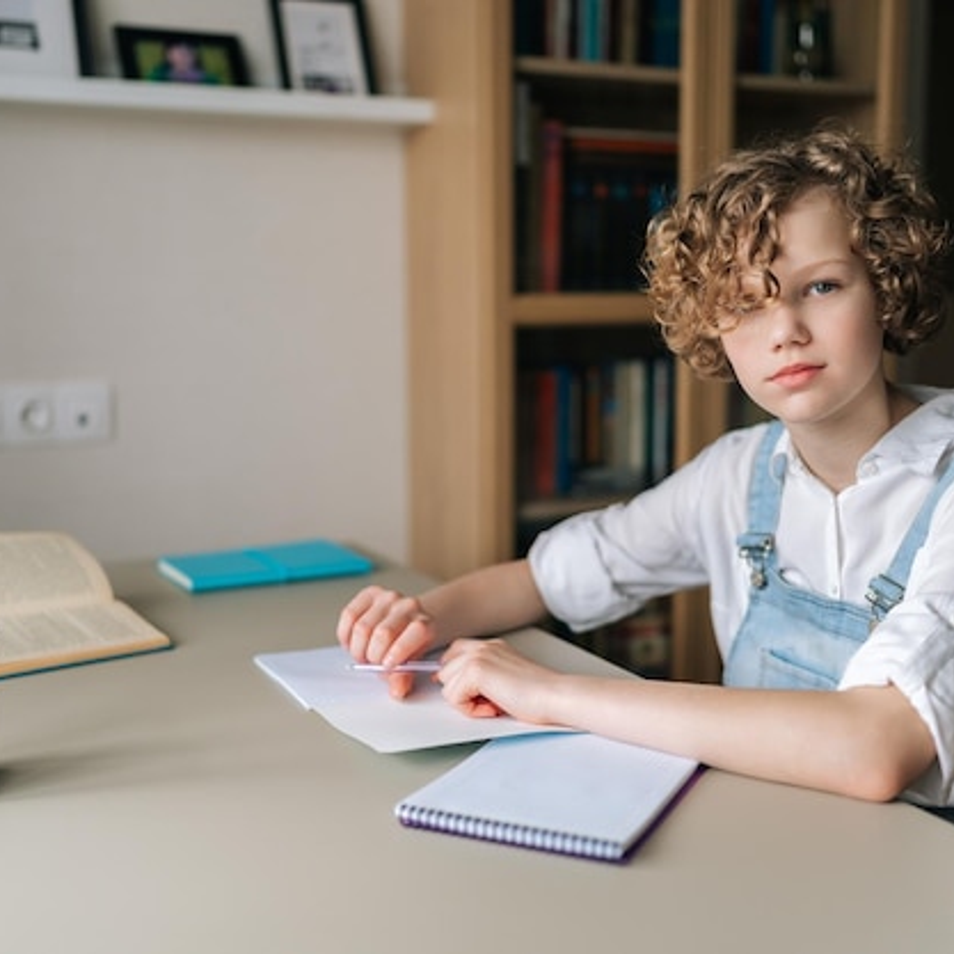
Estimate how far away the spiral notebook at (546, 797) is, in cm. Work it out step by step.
Edges: (396, 814), (698, 766)
Actual span ≈ 21.0 cm
Apparent span = √((698 − 396)² + (814 − 766)²) = 306 px
Focal length ≈ 1390 px
Depth = focal length × actual span / apparent span = 1390 × 21.0 / 306 = 95.4 cm
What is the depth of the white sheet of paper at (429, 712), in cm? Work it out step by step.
Edges: (298, 705), (635, 676)
Actual span ≈ 29.2 cm
Apparent span = √((635 − 298)² + (705 − 676)²) = 338 px
Depth = focal length × actual span / apparent span = 1390 × 29.2 / 338 = 120.1 cm
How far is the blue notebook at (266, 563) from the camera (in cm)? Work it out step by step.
Edges: (166, 575), (363, 555)
Actual span ≈ 25.0 cm
Apparent span = √((363 − 166)² + (575 − 555)²) = 198 px
Depth = focal length × actual span / apparent span = 1390 × 25.0 / 198 = 175.5 cm
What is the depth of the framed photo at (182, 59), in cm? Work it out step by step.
Edges: (116, 51), (246, 62)
Actual span ≈ 20.0 cm
Apparent span = √((246 − 116)² + (62 − 51)²) = 130 px
Depth = focal length × actual span / apparent span = 1390 × 20.0 / 130 = 213.8 cm
